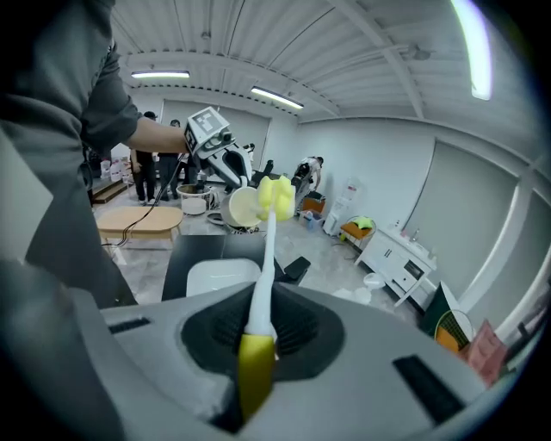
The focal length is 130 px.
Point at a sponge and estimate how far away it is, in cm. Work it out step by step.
Pixel: (278, 192)
Endpoints: (258, 198), (294, 198)
Apparent size = 294 - 258 = 36 px
True size: about 4.6 cm
Distance = focal length * true size / apparent size = 130 * 4.6 / 36 = 16.6 cm
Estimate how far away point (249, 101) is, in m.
3.174
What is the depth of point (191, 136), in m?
0.219
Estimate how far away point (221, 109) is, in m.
3.175
